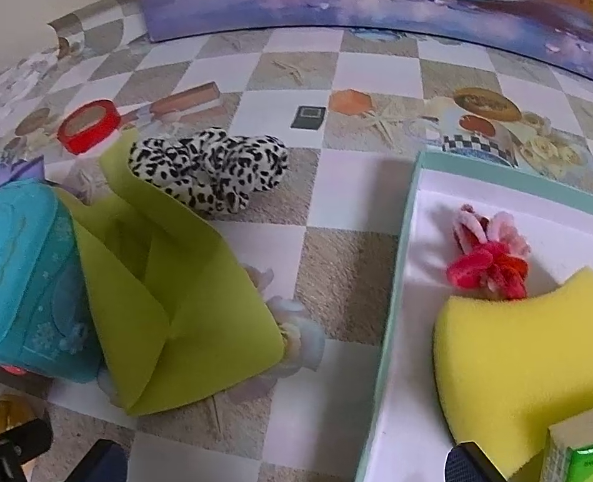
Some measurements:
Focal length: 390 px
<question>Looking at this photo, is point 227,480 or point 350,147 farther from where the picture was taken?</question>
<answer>Point 350,147</answer>
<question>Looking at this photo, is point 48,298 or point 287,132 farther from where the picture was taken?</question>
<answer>Point 287,132</answer>
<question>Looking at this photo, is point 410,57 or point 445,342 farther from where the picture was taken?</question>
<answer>Point 410,57</answer>
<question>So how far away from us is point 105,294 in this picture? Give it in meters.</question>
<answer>0.154 m</answer>
